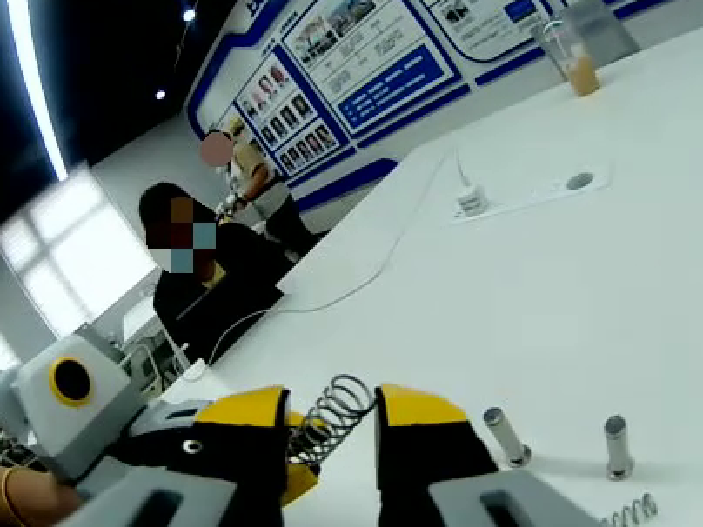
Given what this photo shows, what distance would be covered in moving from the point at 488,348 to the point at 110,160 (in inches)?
201.75

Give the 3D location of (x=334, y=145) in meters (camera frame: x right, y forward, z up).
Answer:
(-0.145, 3.172, 1.062)

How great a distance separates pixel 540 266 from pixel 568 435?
0.197m

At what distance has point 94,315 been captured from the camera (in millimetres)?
3765

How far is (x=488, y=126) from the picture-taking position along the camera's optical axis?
0.917 metres

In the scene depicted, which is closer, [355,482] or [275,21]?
[355,482]

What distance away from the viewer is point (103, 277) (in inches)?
152.21

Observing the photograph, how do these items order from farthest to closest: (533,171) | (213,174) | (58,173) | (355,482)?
1. (213,174)
2. (58,173)
3. (533,171)
4. (355,482)

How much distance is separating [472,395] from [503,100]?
7.328 ft

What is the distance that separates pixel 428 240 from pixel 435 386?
303 millimetres

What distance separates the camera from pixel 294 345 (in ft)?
1.811

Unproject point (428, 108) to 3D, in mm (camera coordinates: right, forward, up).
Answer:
(559, 2376, 1077)

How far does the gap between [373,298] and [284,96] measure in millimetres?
3066

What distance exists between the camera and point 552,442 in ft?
0.628

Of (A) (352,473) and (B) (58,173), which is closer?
(A) (352,473)

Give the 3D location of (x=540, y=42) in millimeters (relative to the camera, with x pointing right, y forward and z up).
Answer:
(800, 1158, 875)

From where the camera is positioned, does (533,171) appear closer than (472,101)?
Yes

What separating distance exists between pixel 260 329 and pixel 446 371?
46.6 cm

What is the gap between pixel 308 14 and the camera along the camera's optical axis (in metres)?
2.283

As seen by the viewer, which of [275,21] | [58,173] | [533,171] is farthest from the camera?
[58,173]

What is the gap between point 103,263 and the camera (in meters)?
3.877

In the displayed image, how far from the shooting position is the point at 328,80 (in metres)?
2.675

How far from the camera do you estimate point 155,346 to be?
215.8 centimetres
